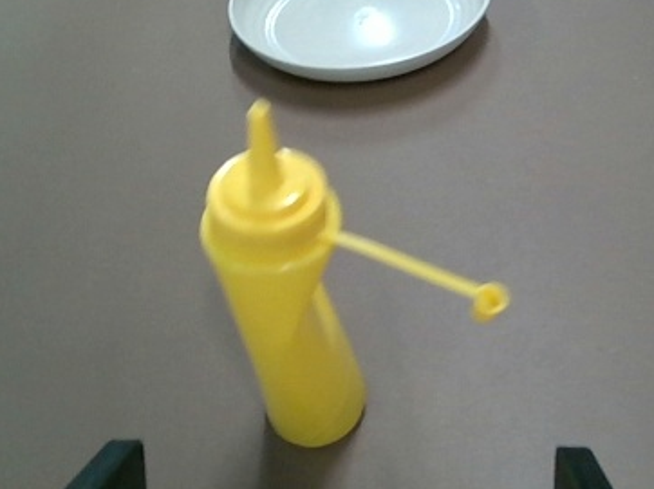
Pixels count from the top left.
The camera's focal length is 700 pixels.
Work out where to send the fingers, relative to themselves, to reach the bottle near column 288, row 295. 2.6cm left, 2.2cm up, 7.2cm forward
